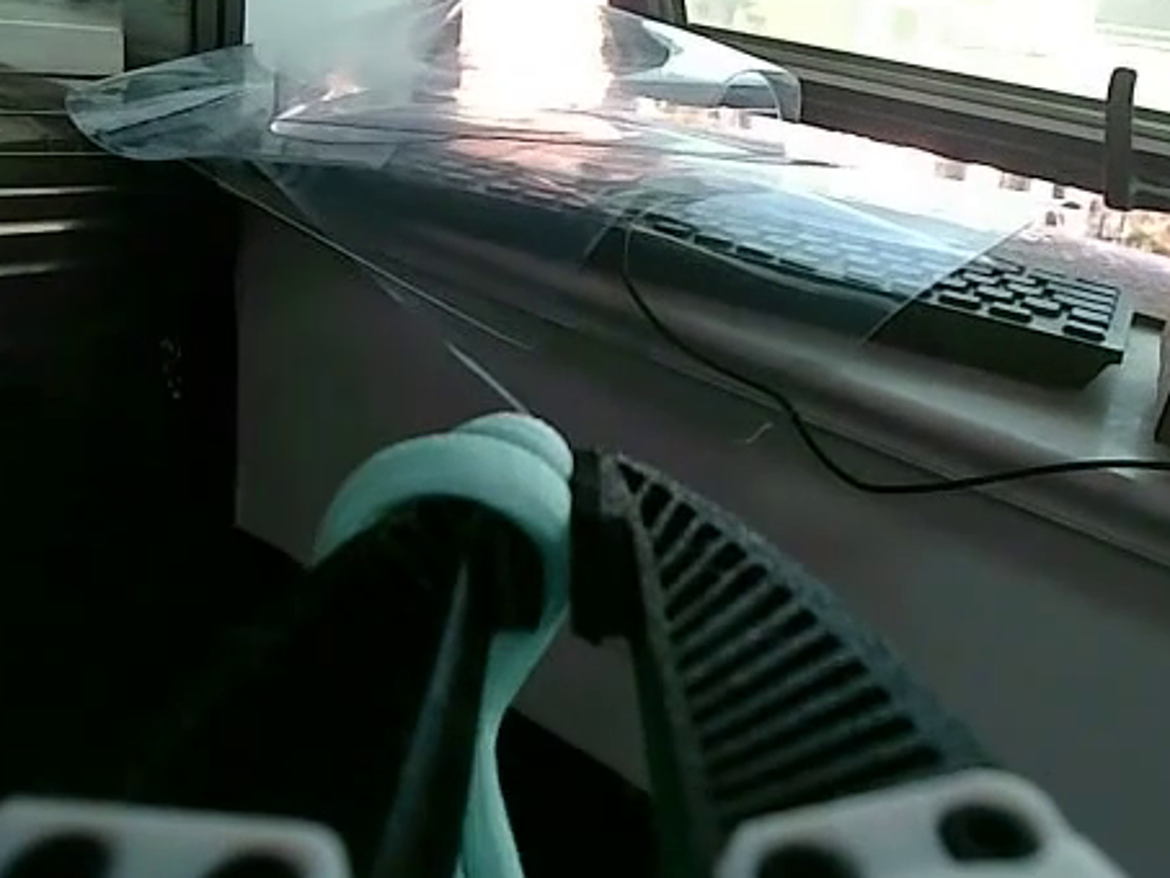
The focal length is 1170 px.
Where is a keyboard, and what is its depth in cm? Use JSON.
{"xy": [781, 254], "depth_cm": 49.5}
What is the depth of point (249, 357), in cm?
68.6
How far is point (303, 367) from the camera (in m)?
0.659
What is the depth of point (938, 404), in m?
0.439
